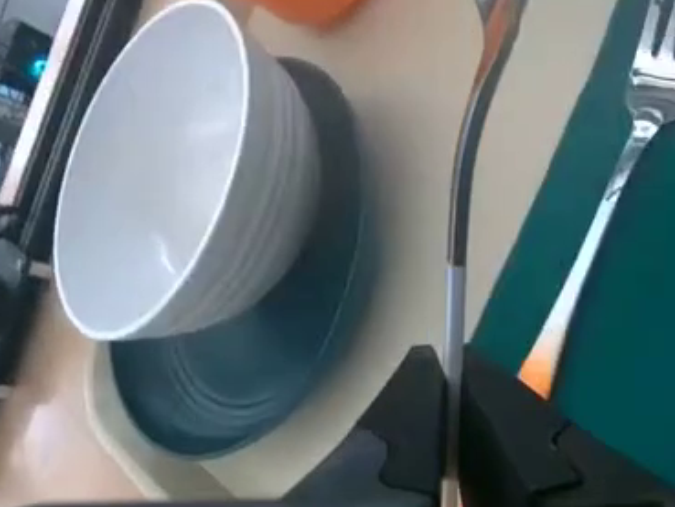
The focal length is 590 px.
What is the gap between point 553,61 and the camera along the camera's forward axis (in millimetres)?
223

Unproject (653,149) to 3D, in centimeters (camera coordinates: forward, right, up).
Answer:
(18.1, 10.2, 3.4)

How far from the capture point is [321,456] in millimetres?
257

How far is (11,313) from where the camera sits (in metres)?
0.507

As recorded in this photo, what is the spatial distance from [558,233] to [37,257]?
455 mm

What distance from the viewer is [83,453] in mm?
411

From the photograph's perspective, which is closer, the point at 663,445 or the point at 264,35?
the point at 663,445

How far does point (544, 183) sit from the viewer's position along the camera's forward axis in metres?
0.205

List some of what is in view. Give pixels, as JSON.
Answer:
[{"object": "spoon", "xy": [469, 130]}]

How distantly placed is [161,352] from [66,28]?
448 mm

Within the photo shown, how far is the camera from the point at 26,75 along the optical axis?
2.230 meters

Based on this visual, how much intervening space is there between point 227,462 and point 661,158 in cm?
24.0

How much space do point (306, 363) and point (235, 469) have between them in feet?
0.272

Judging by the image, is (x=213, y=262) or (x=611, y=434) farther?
(x=213, y=262)

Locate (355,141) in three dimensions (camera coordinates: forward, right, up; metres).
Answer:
(0.242, 0.008, 0.045)

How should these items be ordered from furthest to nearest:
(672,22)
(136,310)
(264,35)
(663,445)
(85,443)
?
(85,443)
(264,35)
(136,310)
(672,22)
(663,445)

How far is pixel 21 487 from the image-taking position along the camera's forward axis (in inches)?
18.22

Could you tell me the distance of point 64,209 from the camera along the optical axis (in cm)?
31.3
